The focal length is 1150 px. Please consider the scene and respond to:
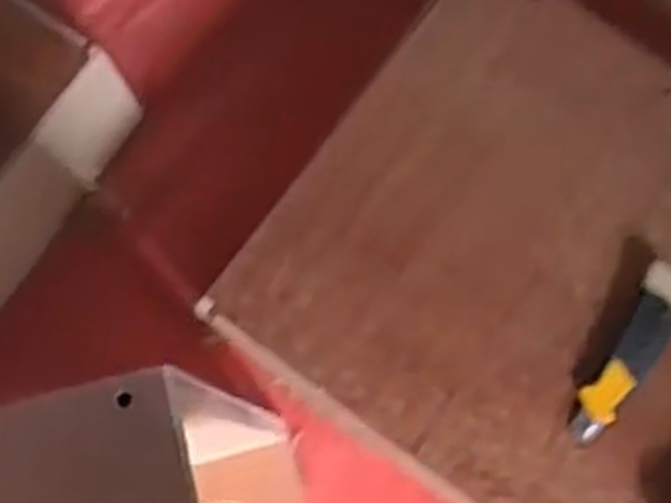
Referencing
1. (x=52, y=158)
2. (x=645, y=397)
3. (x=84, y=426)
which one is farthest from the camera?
(x=52, y=158)

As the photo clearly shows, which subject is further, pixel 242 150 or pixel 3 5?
pixel 242 150

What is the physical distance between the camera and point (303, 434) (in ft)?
3.644

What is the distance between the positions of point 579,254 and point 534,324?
69 millimetres

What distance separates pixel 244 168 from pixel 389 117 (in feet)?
0.799

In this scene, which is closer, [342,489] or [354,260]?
[354,260]

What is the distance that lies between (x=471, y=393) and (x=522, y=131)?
0.222m

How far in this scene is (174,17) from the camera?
1.187m

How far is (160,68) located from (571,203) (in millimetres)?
465

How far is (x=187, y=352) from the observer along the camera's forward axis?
1124mm

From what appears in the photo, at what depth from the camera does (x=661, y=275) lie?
3.000 ft

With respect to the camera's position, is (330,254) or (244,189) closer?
(330,254)

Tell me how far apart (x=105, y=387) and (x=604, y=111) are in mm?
594

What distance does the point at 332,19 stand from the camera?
3.797 feet

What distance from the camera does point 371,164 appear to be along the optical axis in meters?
0.945

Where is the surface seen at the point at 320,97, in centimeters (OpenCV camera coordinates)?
(-1.5, -15.4, 114.5)

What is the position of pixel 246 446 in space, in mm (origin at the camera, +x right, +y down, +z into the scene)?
(-86, 188, 1126)

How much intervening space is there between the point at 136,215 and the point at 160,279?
69mm

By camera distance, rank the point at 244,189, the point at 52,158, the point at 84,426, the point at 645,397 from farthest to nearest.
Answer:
the point at 244,189
the point at 52,158
the point at 645,397
the point at 84,426

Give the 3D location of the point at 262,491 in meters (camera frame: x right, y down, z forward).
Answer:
(-0.069, 0.229, 1.113)

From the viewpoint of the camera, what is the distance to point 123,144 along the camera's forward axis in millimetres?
1165

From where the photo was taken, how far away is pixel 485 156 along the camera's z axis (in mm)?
954

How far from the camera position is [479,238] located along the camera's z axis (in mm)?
948
